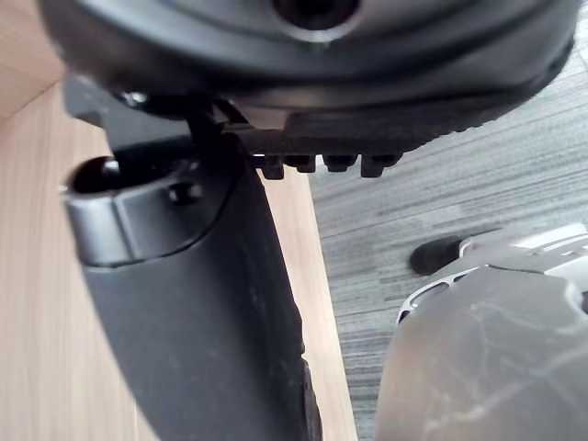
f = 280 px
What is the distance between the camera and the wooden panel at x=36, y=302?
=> In this image, the depth of the wooden panel at x=36, y=302 is roughly 0.295 m.
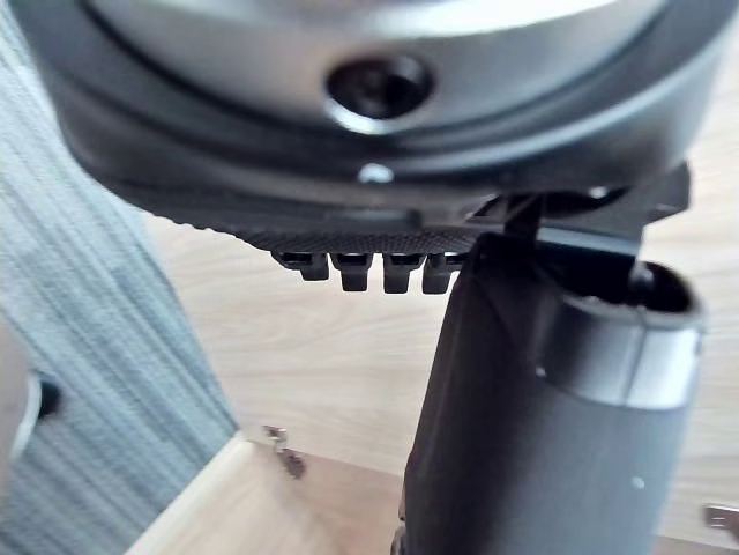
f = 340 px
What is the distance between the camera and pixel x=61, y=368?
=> In this image, the depth of pixel x=61, y=368 is roughly 0.548 m.
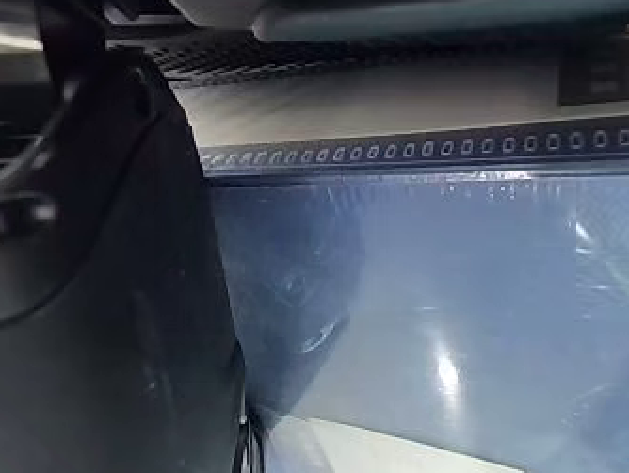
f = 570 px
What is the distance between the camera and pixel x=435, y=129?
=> In this image, the depth of pixel x=435, y=129 is roughly 0.083 m.
